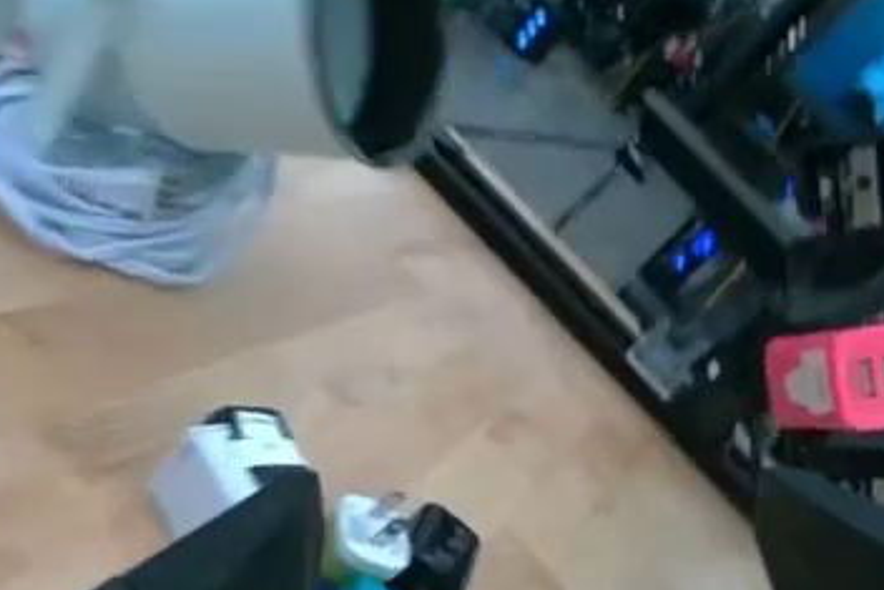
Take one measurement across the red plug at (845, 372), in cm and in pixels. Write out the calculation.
Physical size ≈ 3.2 cm
Edge pixels: (841, 331), (852, 430)
Size in the image = √((852 - 841)² + (430 - 331)²) = 100 px
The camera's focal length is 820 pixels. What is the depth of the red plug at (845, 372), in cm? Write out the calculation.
Distance = focal length · physical size / size in the image = 820 · 3.2 / 100 = 26.2 cm
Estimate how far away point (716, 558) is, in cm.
56.8
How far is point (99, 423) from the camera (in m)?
0.296
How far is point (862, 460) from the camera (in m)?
0.333
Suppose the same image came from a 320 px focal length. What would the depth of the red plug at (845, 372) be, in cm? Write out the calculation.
Distance = focal length · physical size / size in the image = 320 · 3.2 / 100 = 10.2 cm
